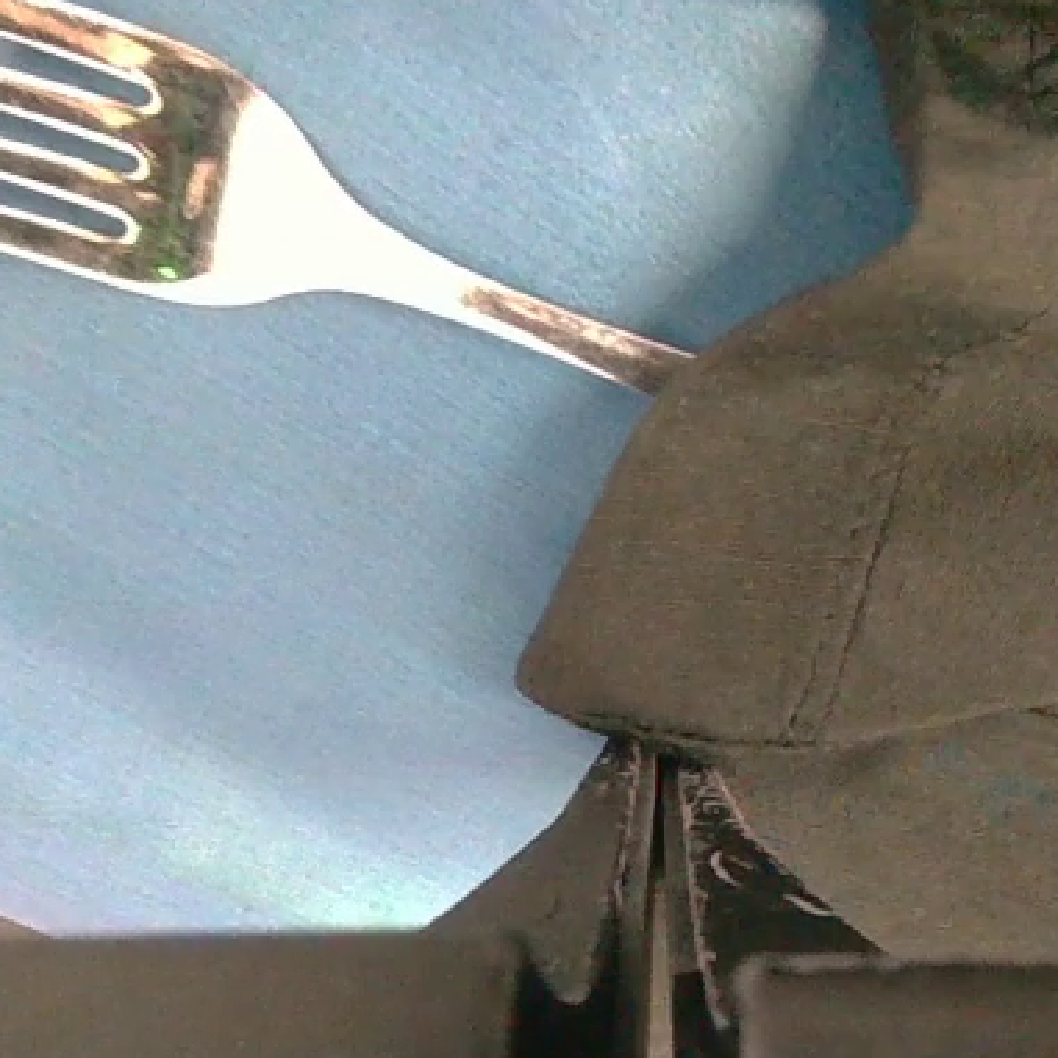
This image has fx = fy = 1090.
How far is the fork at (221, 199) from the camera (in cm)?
11.6
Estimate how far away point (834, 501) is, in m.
0.129
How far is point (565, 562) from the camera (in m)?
0.138
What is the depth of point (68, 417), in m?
0.127
